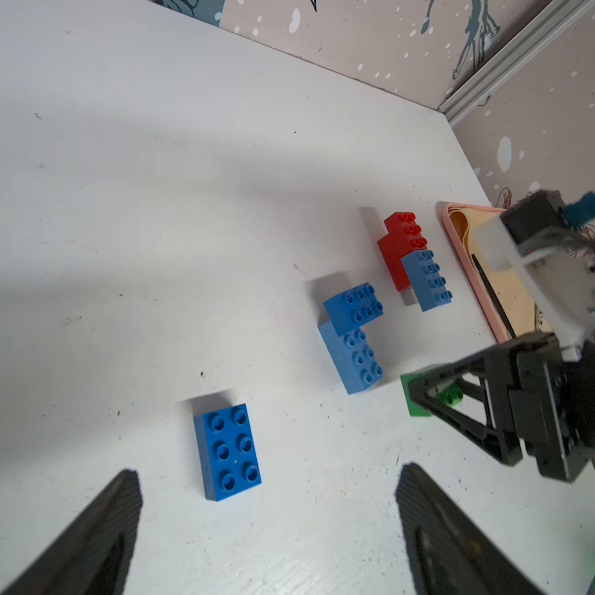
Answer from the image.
Moving from the lone dark blue brick at (x=227, y=451) to the light blue brick at (x=356, y=360), does the horizontal pixel coordinate increase?
yes
Which side of the frame, left or right, is free of the red bricks at (x=400, y=241)?
left
Counting sideways only, which of the light blue brick at (x=356, y=360) or the lone dark blue brick at (x=227, y=451) sits farther from the right side of the frame?
the lone dark blue brick
In standard image coordinates, where y grows downward, which of the lone dark blue brick at (x=227, y=451) or the red bricks at (x=400, y=241) has the larger y value?
the lone dark blue brick
If a waterline drawn on the image rose steadily from its bottom edge, which of the lone dark blue brick at (x=227, y=451) or the light blue brick at (x=356, y=360) would it reach first?
the lone dark blue brick
If the items were numbered upward starting from the bottom of the picture, which of the light blue brick at (x=356, y=360) or the red bricks at (x=400, y=241) gets the larger number?
the red bricks
